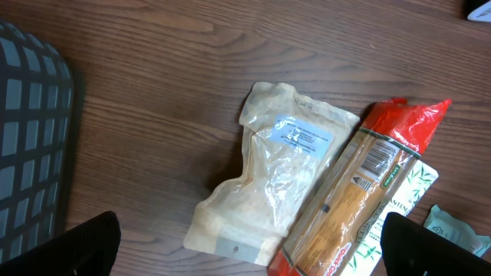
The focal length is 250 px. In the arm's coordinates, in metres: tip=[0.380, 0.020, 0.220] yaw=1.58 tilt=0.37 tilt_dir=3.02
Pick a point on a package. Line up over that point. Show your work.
Package: pixel (297, 129)
Where the gripper would land: (236, 149)
Offset right in the picture ~ 0.068 m
Offset up in the picture ~ 0.027 m
Picture right, in the arm's axes = (cos(yaw), sin(yaw)) = (cos(1.58), sin(1.58)) = (-0.009, 1.000)
Picture up, in the arm's axes = (-sin(yaw), cos(yaw)) = (-1.000, -0.009)
Move = offset right * picture right + offset up * picture up = 0.068 * (-0.009, 1.000) + 0.027 * (-1.000, -0.009) = (-0.028, 0.068) m
New position = tip + move = (0.380, 0.020) + (-0.028, 0.068) = (0.352, 0.088) m
Distance to move = sqrt((-0.028)**2 + 0.068**2) = 0.074 m
Lined up to begin with (within 0.02 m)? 0.074 >= 0.02, so no
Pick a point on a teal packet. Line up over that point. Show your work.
Teal packet: pixel (453, 229)
Where the gripper would land: (236, 149)
Offset right in the picture ~ 0.299 m
Offset up in the picture ~ -0.112 m
Picture right, in the arm's axes = (cos(yaw), sin(yaw)) = (cos(1.58), sin(1.58)) = (-0.009, 1.000)
Picture up, in the arm's axes = (-sin(yaw), cos(yaw)) = (-1.000, -0.009)
Move = offset right * picture right + offset up * picture up = 0.299 * (-0.009, 1.000) + (-0.112) * (-1.000, -0.009) = (0.109, 0.300) m
New position = tip + move = (0.380, 0.020) + (0.109, 0.300) = (0.489, 0.320) m
Distance to move = sqrt(0.109**2 + 0.300**2) = 0.319 m
Lined up to begin with (within 0.02 m)? 0.319 >= 0.02, so no
